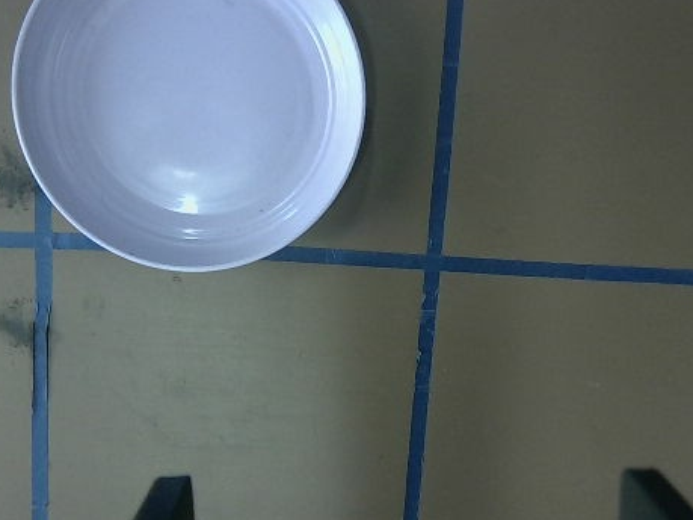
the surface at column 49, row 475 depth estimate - 0.459 m
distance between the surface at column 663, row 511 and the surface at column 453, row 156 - 0.321 m
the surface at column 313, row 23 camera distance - 0.404 m
